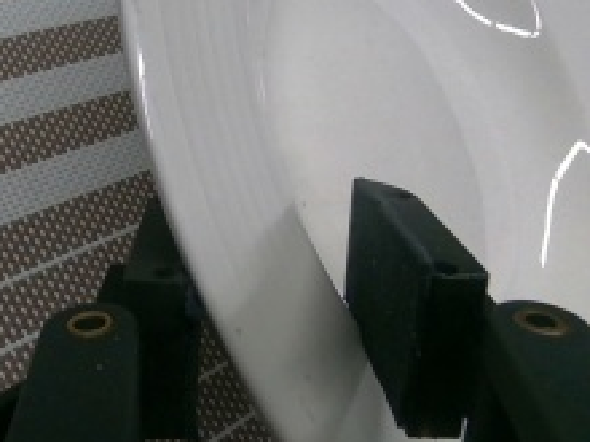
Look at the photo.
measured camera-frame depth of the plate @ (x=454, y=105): 19.4 centimetres.
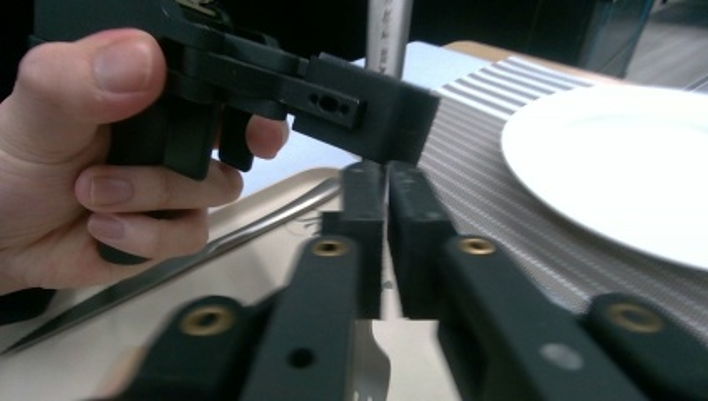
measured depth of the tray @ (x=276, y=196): 29.0 centimetres.
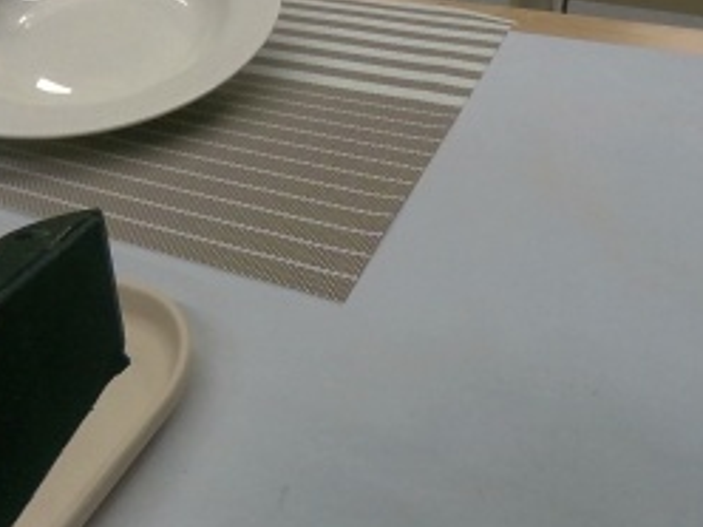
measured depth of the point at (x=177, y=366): 18.5 centimetres.
